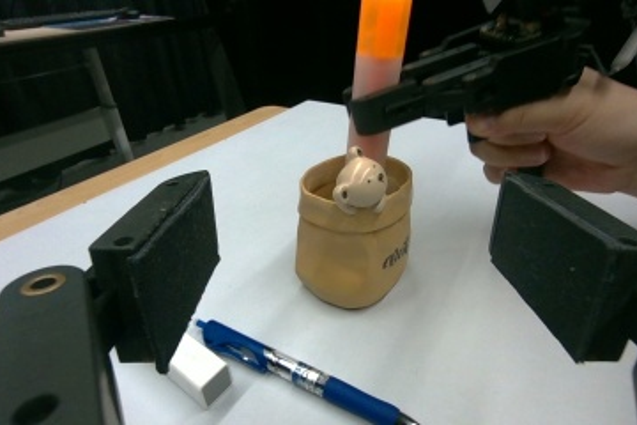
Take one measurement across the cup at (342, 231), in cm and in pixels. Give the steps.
True span ≈ 7.3 cm
Edge pixels: (299, 229), (410, 236)
Span in pixels = √((410 − 299)² + (236 − 229)²) = 111 px
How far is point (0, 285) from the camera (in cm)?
29.0
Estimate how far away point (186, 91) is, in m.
2.447
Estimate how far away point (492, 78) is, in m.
0.202
